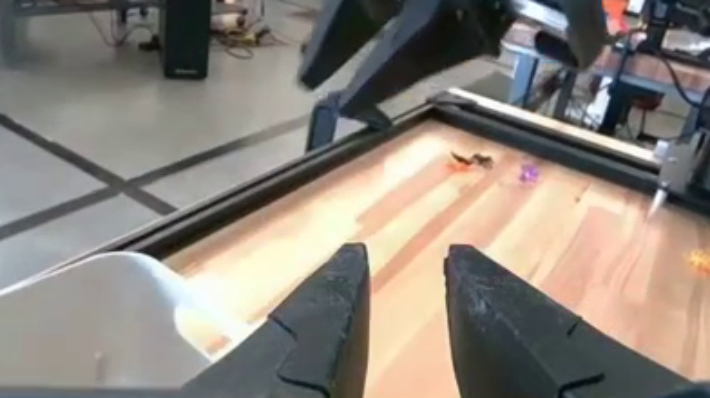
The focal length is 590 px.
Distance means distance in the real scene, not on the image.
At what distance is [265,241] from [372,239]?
0.094 metres

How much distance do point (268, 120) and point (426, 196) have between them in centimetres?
264.7

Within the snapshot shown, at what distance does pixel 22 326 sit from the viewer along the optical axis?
0.278 m

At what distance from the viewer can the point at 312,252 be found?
1.600 feet

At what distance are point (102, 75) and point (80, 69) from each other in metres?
0.148

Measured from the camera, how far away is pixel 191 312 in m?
0.297

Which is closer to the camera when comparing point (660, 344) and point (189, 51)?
point (660, 344)

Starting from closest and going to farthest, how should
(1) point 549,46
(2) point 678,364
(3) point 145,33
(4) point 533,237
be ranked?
(1) point 549,46 → (2) point 678,364 → (4) point 533,237 → (3) point 145,33

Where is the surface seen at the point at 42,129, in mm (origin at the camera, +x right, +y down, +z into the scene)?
(-1404, -314, 2617)

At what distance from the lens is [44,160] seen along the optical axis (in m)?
2.384

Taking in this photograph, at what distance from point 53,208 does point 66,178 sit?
24.4cm

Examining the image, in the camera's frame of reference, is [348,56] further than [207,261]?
No

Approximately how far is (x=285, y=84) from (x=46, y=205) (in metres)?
1.935

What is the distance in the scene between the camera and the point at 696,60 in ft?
5.282

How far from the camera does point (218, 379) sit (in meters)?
0.062

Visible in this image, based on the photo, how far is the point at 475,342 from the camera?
8.5 cm

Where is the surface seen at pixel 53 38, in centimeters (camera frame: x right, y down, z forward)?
(-196.0, -104.2, 375.5)

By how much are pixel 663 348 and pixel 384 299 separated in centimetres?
21.6

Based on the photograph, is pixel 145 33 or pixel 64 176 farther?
pixel 145 33

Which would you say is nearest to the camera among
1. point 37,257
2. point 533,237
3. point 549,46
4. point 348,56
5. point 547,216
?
point 549,46

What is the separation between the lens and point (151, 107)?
120.60 inches

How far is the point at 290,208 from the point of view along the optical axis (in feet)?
1.780

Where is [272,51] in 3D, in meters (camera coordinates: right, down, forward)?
(-0.613, -1.098, 4.320)
